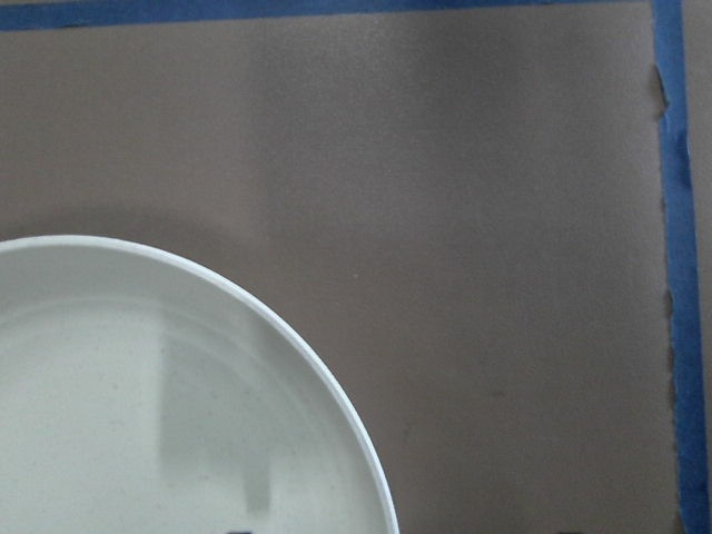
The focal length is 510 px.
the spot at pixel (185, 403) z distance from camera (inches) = 6.9
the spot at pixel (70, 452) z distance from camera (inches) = 6.9
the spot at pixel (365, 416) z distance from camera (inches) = 6.9
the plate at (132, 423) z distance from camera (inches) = 6.9
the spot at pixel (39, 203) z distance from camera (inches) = 7.2
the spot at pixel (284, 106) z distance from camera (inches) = 7.1
